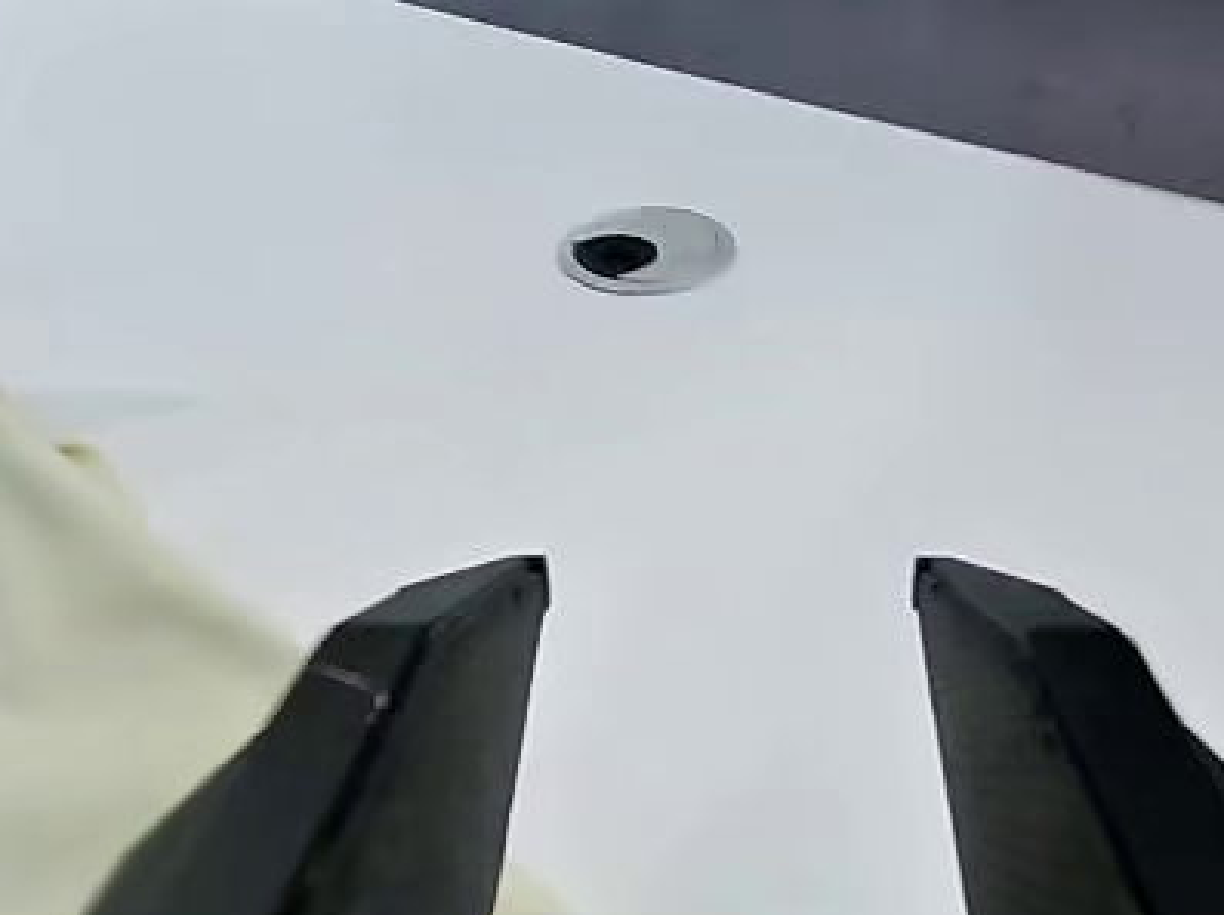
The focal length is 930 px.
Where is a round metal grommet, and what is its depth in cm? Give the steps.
Position in the image: (639, 251)
Edges: (559, 251), (735, 251)
Size in the image = 735 - 559 = 176 px
Actual size ~ 6.2 cm
Depth = focal length * actual size / size in the image = 930 * 6.2 / 176 = 32.8 cm
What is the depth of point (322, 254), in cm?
33.6
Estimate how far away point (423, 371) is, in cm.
27.7
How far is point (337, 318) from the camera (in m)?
0.302
